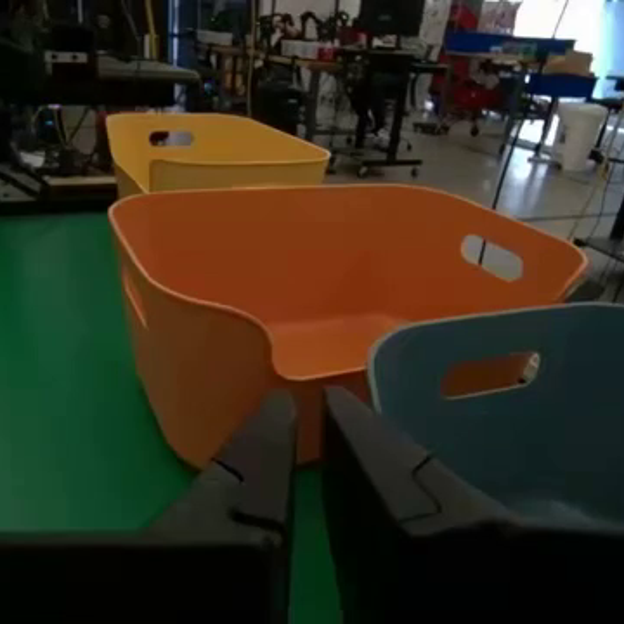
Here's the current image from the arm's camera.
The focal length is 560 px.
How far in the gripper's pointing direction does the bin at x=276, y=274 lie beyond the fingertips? Around 32.9 cm to go.
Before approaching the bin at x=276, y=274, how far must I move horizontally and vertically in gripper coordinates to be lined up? You'd move 1.8 cm right and 7.0 cm down.
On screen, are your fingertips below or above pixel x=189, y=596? The fingertips appear above pixel x=189, y=596 in the frame.
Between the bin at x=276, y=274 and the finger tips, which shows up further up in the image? The bin at x=276, y=274 is further up in the image.
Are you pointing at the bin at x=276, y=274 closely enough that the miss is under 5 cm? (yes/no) no
